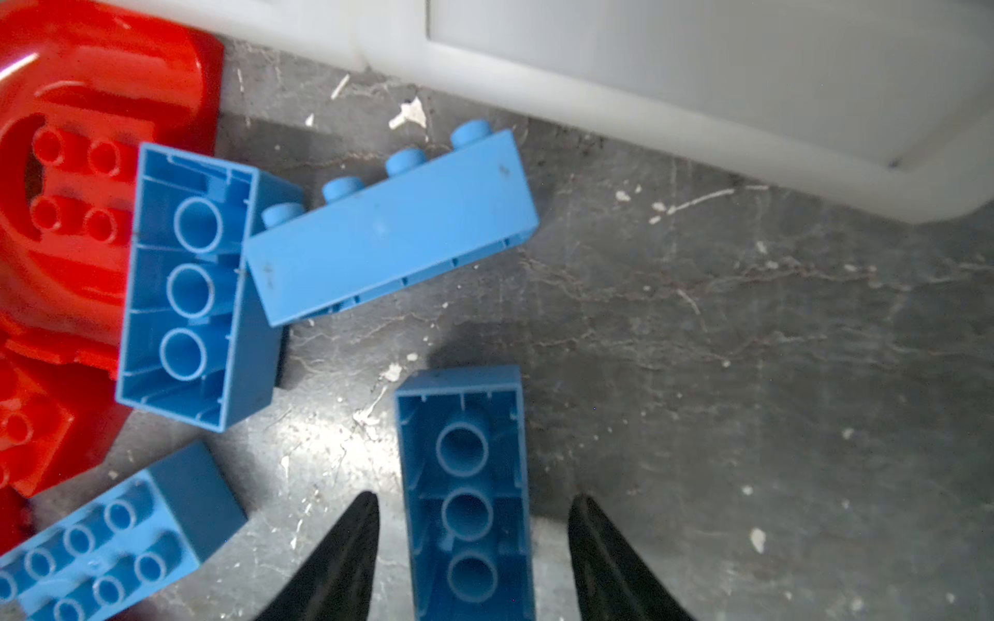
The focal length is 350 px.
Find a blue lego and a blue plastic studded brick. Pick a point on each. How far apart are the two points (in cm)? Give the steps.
Blue lego: pixel (150, 529), depth ≈ 10.4 cm
Blue plastic studded brick: pixel (467, 462), depth ≈ 8.8 cm
Offset across the image ≈ 9.8 cm
Depth offset = 10.4 − 8.8 = 1.6 cm
Total distance = √(offset across the image² + depth offset²) = √(9.8² + 1.6²) = 9.9 cm
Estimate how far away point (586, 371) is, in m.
0.104
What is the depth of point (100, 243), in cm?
9.2
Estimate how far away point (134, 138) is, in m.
0.094
